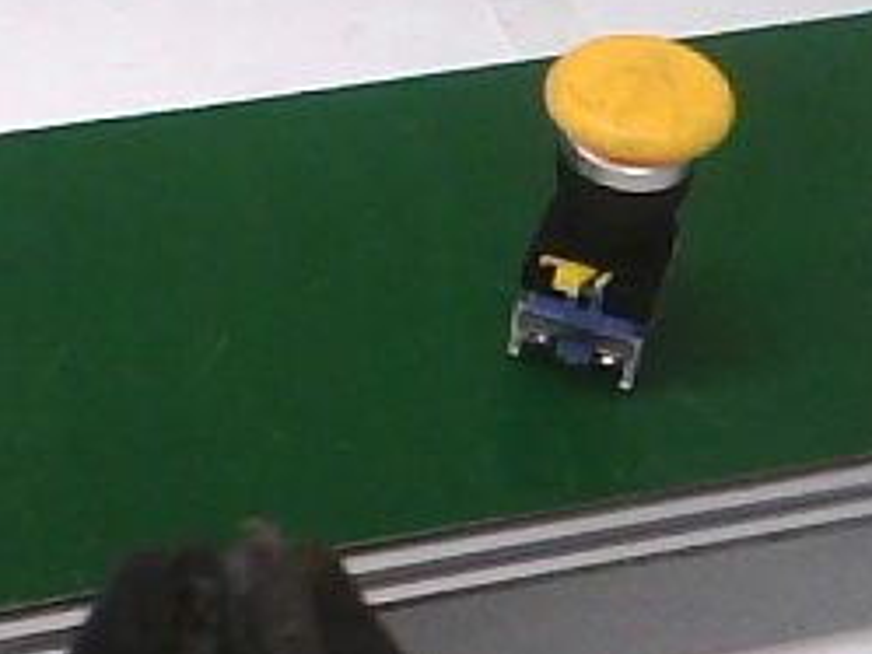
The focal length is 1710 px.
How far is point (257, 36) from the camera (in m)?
0.597
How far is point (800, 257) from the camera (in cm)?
42.0
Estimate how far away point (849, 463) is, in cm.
37.7
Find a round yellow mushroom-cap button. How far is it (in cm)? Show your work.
Pixel: (642, 99)
Edges: (548, 101), (733, 101)
Size in the image = 733 - 548 = 185 px
True size: about 3.7 cm
Distance = focal length * true size / size in the image = 1710 * 3.7 / 185 = 34.2 cm
